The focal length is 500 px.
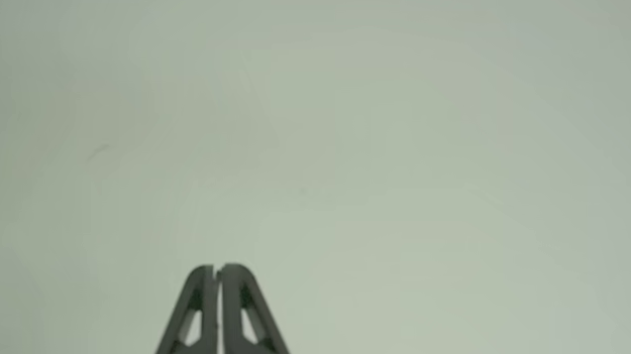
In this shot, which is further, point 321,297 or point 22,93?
point 321,297

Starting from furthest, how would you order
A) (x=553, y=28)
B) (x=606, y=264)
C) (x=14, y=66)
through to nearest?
(x=606, y=264) > (x=553, y=28) > (x=14, y=66)

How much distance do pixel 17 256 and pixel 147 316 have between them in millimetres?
190

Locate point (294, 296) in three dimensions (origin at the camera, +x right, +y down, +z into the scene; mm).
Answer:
(-28, 160, 661)

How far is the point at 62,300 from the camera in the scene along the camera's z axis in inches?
23.70

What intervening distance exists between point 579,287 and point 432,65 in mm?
376

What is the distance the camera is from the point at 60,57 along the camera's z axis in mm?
502

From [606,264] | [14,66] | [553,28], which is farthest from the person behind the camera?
[606,264]

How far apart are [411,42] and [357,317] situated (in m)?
0.354

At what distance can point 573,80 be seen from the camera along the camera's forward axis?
61.8cm

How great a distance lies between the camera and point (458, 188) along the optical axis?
643mm

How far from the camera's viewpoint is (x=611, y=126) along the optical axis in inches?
25.41

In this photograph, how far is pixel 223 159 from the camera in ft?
1.893

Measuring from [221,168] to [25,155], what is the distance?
0.231 m

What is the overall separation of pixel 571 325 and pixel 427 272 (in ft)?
0.764

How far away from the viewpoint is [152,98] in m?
0.537

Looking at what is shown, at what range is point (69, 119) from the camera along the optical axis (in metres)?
0.526

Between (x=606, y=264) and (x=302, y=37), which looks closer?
(x=302, y=37)

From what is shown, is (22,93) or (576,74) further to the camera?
(576,74)

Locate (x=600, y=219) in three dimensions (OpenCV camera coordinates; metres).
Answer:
(0.346, 0.056, 0.688)

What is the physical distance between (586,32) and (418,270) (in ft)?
1.041

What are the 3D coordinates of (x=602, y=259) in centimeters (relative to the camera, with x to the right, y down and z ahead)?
(36.4, 11.0, 71.1)

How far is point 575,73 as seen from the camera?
61.6 cm
